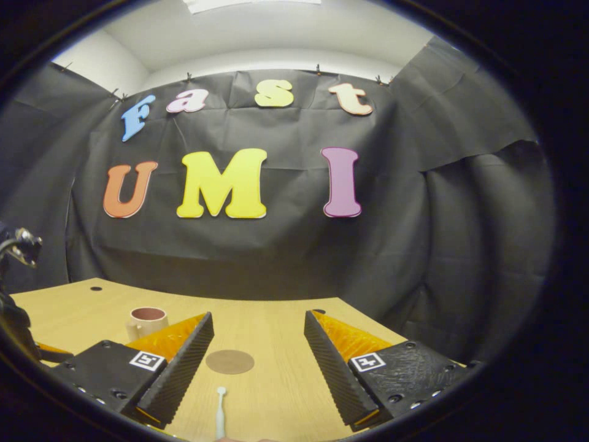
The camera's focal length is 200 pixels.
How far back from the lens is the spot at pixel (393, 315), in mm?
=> 729
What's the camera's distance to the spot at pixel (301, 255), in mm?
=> 720
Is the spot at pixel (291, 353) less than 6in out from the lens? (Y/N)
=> N
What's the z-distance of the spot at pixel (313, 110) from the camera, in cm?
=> 81.3
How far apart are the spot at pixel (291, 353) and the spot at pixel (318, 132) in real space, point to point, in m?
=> 0.892
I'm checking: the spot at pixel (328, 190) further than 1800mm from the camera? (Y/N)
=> N
